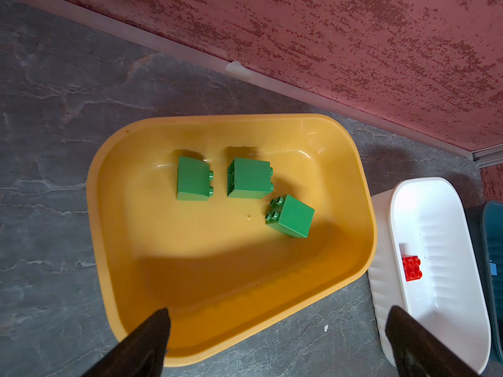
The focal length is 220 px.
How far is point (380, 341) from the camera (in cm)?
29.8
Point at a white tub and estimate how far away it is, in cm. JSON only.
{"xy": [418, 211], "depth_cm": 37.1}
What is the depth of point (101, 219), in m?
0.140
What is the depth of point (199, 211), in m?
0.222
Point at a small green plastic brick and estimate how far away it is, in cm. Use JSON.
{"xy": [290, 214], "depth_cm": 23.3}
